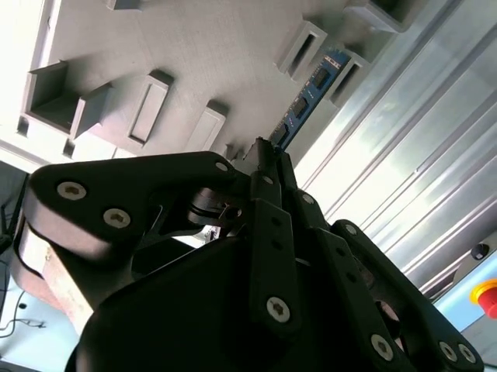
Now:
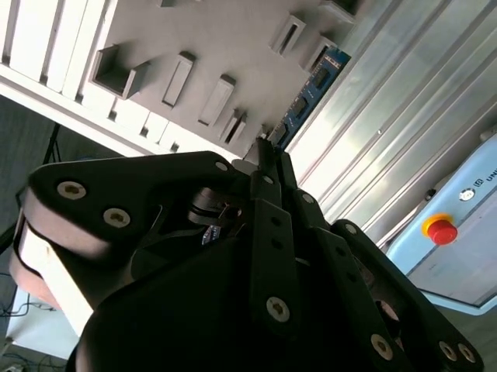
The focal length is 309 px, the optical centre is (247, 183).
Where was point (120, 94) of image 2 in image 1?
[67, 131]
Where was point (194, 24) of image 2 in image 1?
[170, 33]
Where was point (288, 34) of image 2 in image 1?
[302, 47]
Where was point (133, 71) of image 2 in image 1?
[81, 100]
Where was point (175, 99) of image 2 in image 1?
[148, 133]
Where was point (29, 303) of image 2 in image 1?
[16, 320]
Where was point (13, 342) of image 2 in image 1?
[2, 358]
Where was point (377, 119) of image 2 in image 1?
[416, 156]
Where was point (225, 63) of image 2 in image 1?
[214, 85]
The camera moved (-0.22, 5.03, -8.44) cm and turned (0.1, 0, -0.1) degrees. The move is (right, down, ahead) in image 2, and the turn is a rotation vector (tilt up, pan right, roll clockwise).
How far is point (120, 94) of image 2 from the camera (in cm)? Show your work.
Same point in image 1: (67, 131)
Lens distortion: small
Without the rotation = (67, 131) rotated by (-0.1, 0, 0.1) degrees = (67, 131)
Shift in x = 67 - 120 = -53 px
Pixels from centre = 67 - 247 = -180 px
Depth = (focal length · move right - pixels from centre · move ahead) / shift = (309 · (-0.22) - (-180) · (-8.44)) / (-53) = (-67.98 - 1519.2) / (-53) = -1587.18 / (-53) = 29.9 cm
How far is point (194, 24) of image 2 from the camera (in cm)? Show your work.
Same point in image 1: (170, 33)
Lens distortion: small
Without the rotation = (170, 33) rotated by (-0.1, 0, 0.1) degrees = (170, 34)
Shift in x = 170 - 194 = -24 px
Pixels from centre = 170 - 247 = -77 px
Depth = (focal length · move right - pixels from centre · move ahead) / shift = (309 · (-0.22) - (-77) · (-8.44)) / (-24) = (-67.98 - 649.88) / (-24) = -717.86 / (-24) = 29.9 cm
